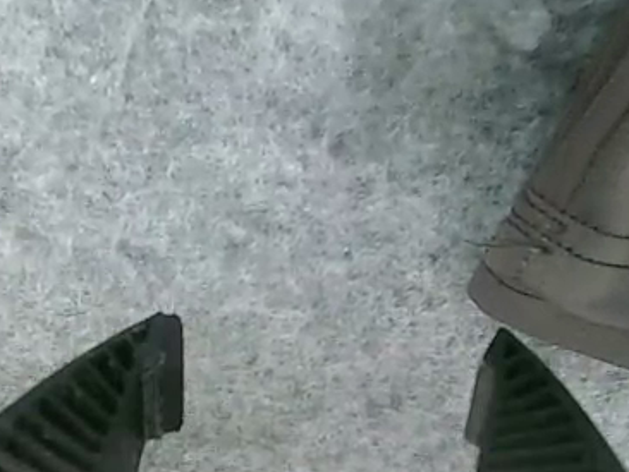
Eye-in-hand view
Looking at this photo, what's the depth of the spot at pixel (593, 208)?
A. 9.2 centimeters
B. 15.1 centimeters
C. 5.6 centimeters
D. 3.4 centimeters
B
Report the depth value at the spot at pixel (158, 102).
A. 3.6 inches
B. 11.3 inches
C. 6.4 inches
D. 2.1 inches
C
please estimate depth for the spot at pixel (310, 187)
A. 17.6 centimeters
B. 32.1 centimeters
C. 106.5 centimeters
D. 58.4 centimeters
A
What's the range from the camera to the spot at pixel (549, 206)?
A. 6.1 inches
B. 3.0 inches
A
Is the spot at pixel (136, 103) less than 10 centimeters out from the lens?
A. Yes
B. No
B
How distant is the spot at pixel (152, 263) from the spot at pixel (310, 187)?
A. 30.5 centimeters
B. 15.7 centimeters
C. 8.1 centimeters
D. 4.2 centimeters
D
